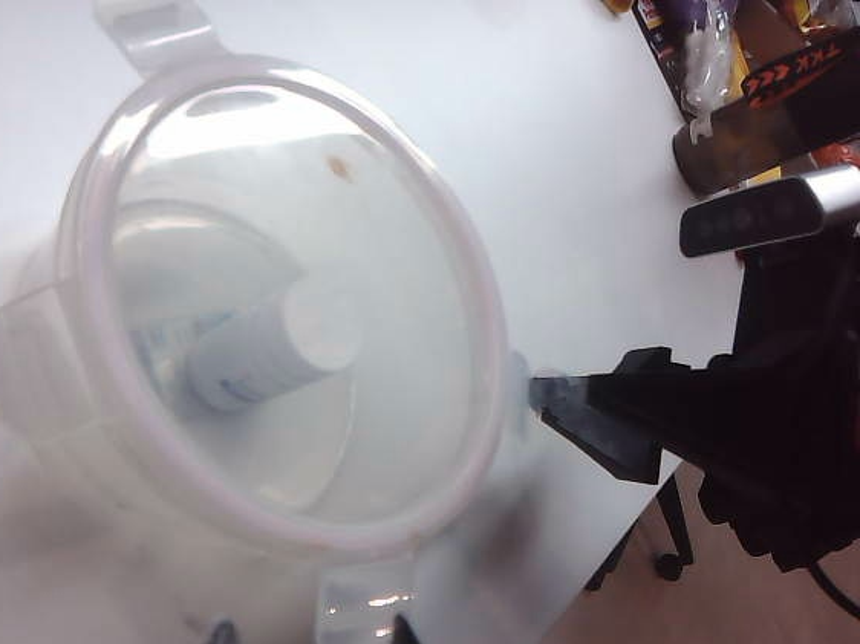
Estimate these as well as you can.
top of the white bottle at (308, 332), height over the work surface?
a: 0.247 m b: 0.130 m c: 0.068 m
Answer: c
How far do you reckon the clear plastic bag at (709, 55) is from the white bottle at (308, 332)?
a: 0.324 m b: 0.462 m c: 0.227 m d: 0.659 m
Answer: d
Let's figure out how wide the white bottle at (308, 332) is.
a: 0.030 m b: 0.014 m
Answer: a
